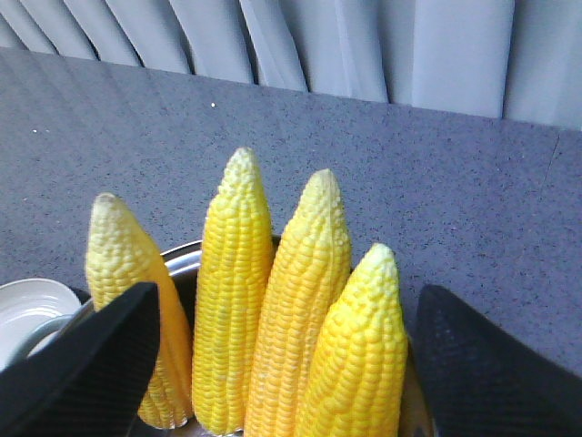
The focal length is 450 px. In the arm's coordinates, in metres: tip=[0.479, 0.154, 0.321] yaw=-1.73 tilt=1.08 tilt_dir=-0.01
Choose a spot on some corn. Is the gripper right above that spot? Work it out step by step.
Corn: at (124, 257)
Spot straight below the gripper: (354, 428)
Error right in the picture ≈ -0.110 m
Error up in the picture ≈ 0.081 m
Picture right, in the arm's axes = (cos(yaw), sin(yaw)) = (cos(-1.73), sin(-1.73)) = (-0.159, -0.987)
Picture up, in the arm's axes = (-sin(yaw), cos(yaw)) = (0.987, -0.159)
Move = error right · picture right + error up · picture up = -0.110 · (-0.159, -0.987) + 0.081 · (0.987, -0.159) = (0.097, 0.096) m
Target = tip + move = (0.479, 0.154) + (0.097, 0.096) = (0.576, 0.250) m
Length of the move = √(0.097² + 0.096²) = 0.136 m
Lined up (within 0.02 m)? 0.136 ≥ 0.02, so no
